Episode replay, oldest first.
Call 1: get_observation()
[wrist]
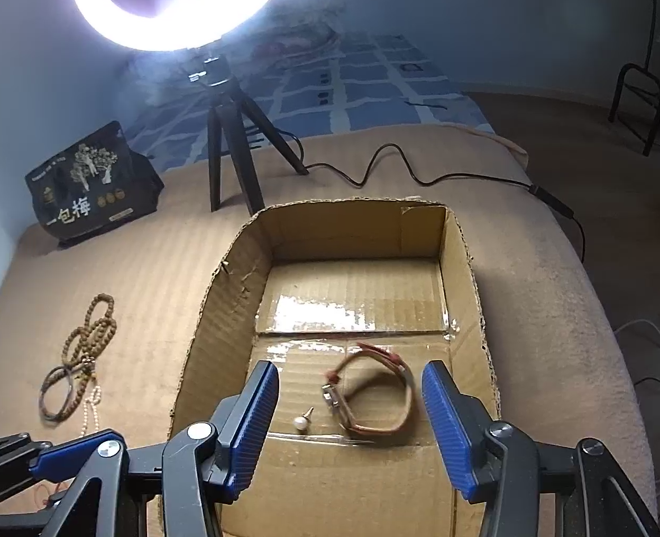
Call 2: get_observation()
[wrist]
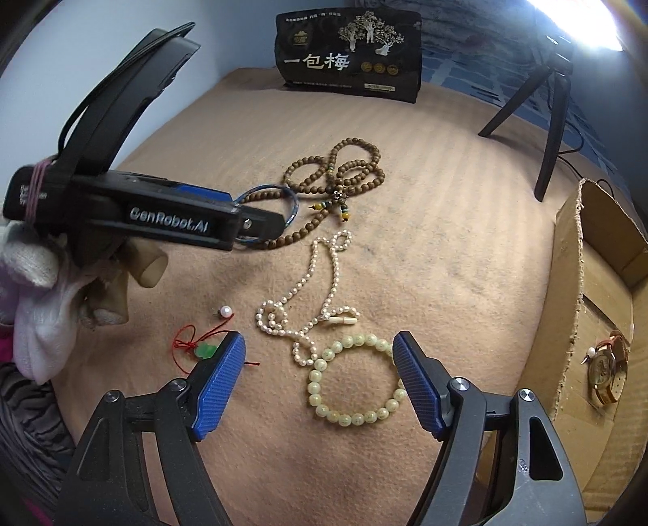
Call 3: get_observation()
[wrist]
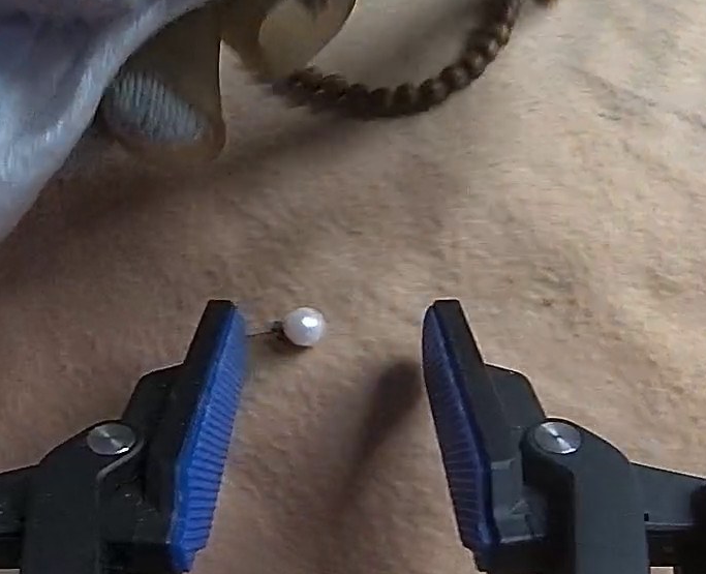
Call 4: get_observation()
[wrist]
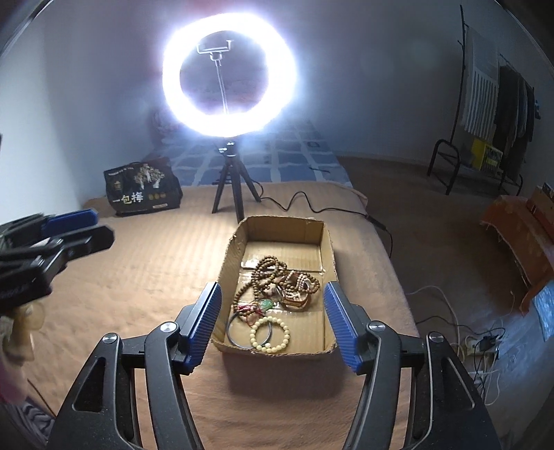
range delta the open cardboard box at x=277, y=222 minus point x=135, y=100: -37.9 cm
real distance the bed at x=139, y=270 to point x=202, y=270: 15.5 cm
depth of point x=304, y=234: 43.6 cm
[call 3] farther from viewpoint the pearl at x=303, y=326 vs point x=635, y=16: point x=635, y=16
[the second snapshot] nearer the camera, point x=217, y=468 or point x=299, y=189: point x=217, y=468
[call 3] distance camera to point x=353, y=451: 13.4 cm
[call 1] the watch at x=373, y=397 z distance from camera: 20.9 cm
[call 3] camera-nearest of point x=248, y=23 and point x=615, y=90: point x=248, y=23
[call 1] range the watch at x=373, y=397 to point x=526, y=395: 11.3 cm
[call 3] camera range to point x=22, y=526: 7.1 cm
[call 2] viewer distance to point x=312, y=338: 15.7 cm
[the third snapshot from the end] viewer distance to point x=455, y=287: 15.7 cm
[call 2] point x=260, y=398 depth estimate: 14.1 cm
